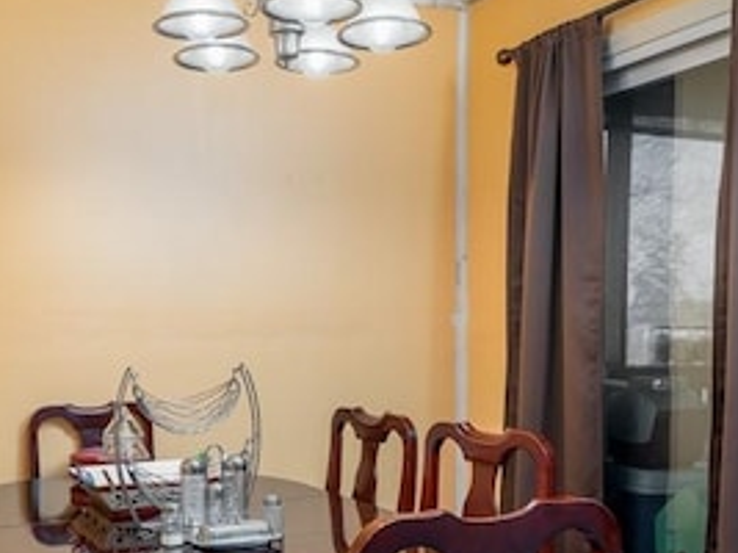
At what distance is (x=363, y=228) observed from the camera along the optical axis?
3568 mm

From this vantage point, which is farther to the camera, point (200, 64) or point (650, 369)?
point (650, 369)

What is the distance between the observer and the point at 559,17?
11.0 feet

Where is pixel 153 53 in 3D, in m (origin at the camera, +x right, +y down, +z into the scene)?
(-0.73, -0.74, 3.19)

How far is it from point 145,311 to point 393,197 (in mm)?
1055

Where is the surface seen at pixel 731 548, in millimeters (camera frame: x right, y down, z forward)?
(874, 673, 2440)

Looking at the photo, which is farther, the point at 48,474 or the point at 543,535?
the point at 48,474

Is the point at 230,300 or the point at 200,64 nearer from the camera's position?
the point at 200,64

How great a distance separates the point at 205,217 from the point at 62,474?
0.99 metres

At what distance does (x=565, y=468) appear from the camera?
9.93 ft

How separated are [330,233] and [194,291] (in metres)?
0.56

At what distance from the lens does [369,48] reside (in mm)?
2162

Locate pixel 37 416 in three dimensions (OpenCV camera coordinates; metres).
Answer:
(-1.05, 0.44, 2.88)

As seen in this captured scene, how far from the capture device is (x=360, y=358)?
11.6ft

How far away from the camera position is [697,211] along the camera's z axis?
300 centimetres

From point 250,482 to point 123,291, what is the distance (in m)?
0.96

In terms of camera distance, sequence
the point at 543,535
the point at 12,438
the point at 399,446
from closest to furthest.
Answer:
1. the point at 543,535
2. the point at 12,438
3. the point at 399,446

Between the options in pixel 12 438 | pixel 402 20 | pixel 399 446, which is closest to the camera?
pixel 402 20

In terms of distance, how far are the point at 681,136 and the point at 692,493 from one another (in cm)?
107

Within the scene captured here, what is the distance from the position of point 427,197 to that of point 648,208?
856 mm

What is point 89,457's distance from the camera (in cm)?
275

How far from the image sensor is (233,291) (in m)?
3.30

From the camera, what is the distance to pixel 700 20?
2855mm
